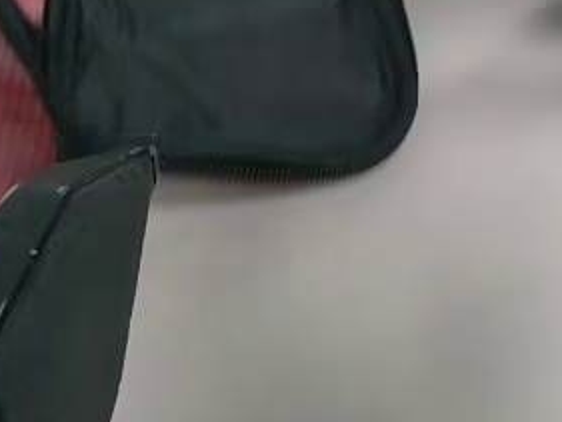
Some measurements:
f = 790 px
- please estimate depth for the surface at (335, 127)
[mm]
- 241 mm
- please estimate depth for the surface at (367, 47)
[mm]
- 259 mm
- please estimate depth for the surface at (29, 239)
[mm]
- 74 mm
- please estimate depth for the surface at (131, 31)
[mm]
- 261 mm
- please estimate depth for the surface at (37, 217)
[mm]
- 77 mm
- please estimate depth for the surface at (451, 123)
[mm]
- 243 mm
